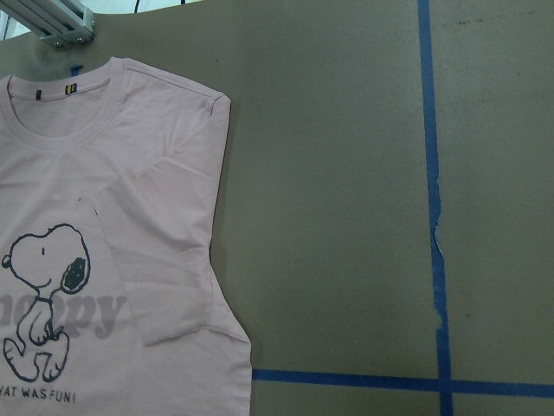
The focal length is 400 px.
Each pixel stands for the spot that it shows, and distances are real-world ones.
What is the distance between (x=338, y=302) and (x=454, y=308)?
96mm

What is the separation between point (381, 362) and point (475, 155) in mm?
198

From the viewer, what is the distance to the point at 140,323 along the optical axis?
1.333 ft

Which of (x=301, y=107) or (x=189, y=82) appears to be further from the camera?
(x=189, y=82)

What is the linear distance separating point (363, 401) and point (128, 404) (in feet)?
0.751

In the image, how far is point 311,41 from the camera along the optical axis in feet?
1.355

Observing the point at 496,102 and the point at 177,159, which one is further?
the point at 177,159

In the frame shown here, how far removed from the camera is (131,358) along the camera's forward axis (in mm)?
402

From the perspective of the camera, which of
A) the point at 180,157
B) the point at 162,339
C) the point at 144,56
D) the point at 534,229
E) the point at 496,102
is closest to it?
the point at 534,229

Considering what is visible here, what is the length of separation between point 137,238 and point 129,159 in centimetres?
9.1

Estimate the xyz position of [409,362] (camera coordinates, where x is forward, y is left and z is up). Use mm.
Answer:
(338, -111, -132)

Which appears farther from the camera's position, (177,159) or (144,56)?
(144,56)

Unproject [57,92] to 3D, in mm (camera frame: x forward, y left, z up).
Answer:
(489, 270, 140)

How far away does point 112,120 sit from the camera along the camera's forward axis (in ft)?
1.512

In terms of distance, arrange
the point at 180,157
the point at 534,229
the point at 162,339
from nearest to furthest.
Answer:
the point at 534,229 < the point at 162,339 < the point at 180,157

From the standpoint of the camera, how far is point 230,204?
0.406 meters

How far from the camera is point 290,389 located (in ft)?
1.180

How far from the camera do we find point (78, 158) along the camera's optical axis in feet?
1.522

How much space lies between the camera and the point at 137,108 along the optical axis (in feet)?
1.492

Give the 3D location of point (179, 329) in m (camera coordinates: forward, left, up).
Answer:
(0.394, 0.097, -0.121)

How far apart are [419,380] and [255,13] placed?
396 mm

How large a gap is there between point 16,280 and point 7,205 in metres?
0.092

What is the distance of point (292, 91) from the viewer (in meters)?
0.409
